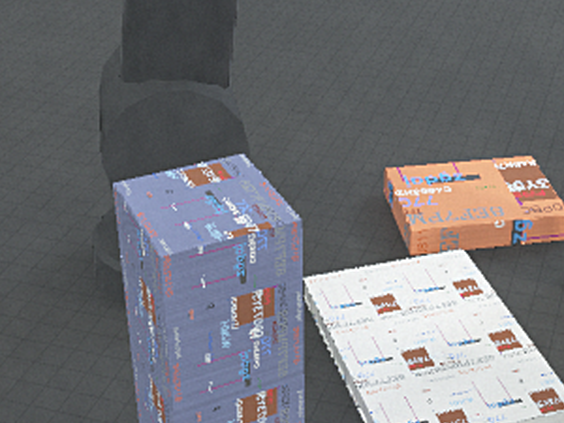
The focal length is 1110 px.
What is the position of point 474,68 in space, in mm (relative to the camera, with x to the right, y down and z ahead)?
(198, -147, 1127)

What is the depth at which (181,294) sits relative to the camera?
1.644ft

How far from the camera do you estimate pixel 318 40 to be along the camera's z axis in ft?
3.92

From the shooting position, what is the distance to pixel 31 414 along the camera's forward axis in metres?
0.70

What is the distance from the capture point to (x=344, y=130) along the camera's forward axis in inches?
39.97

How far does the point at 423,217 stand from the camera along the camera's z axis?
0.84 metres

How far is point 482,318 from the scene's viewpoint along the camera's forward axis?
0.74 m

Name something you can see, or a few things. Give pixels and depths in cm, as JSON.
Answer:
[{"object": "box", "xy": [217, 354], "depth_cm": 52.7}, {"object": "book", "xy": [435, 360], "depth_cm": 71.0}]

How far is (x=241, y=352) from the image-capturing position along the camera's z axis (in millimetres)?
533

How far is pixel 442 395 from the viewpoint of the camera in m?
0.68

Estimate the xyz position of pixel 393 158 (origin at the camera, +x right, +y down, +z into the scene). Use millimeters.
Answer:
(98, -46, 968)
